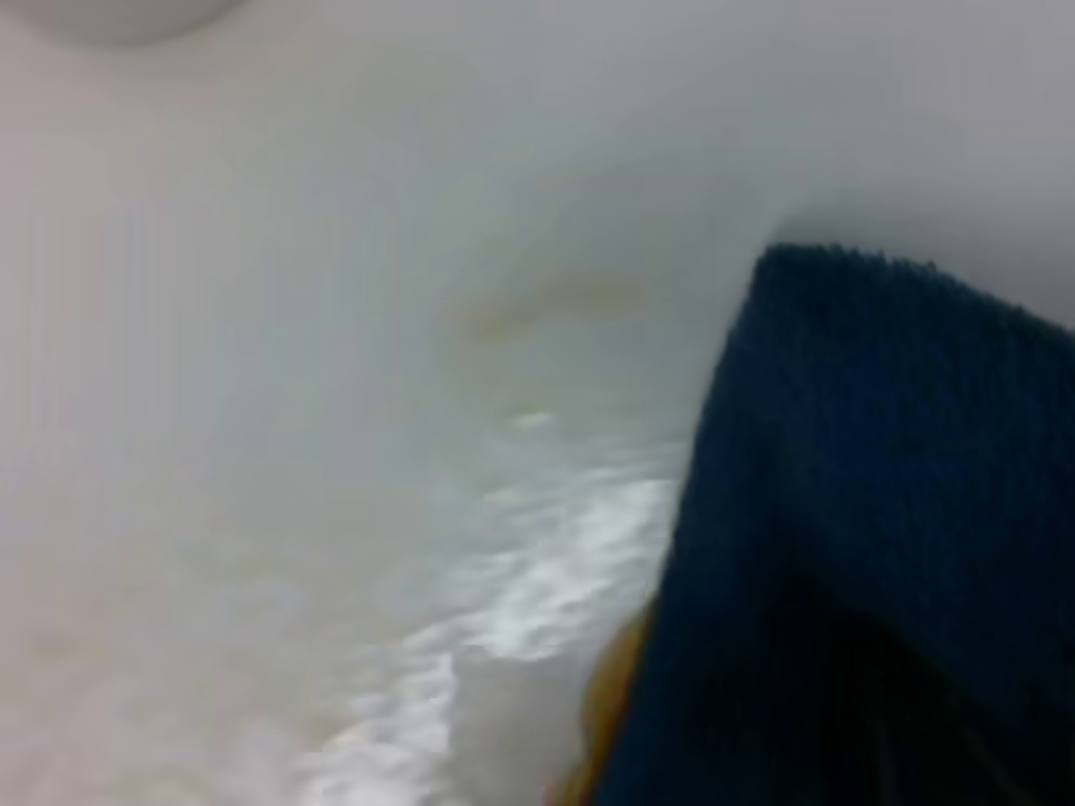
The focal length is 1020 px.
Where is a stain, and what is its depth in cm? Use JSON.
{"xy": [494, 323], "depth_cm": 14.0}
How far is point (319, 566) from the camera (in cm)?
14.2
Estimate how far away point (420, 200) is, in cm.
14.0
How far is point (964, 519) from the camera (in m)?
0.116
